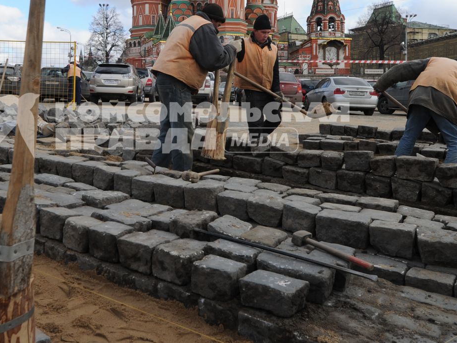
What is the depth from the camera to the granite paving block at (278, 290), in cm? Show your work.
Edges: (239, 283), (305, 301)
Physical span parallel to the image plane ≈ 33.8 cm
Span in the image = √((305 − 239)² + (301 − 283)²) = 68 px
Focal length ≈ 480 px
Depth = focal length × physical span / span in the image = 480 × 33.8 / 68 = 238.6 cm
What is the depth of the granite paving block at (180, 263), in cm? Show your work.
Edges: (152, 255), (204, 255)
Physical span parallel to the image plane ≈ 29.6 cm
Span in the image = 204 − 152 = 52 px
Depth = focal length × physical span / span in the image = 480 × 29.6 / 52 = 273.2 cm
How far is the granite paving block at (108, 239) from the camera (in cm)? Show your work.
Edges: (88, 230), (133, 230)
Physical span parallel to the image plane ≈ 28.6 cm
Span in the image = 133 − 88 = 45 px
Depth = focal length × physical span / span in the image = 480 × 28.6 / 45 = 305.1 cm
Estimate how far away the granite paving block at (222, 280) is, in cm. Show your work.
Edges: (191, 271), (247, 271)
Physical span parallel to the image plane ≈ 29.4 cm
Span in the image = 247 − 191 = 56 px
Depth = focal length × physical span / span in the image = 480 × 29.4 / 56 = 252.0 cm
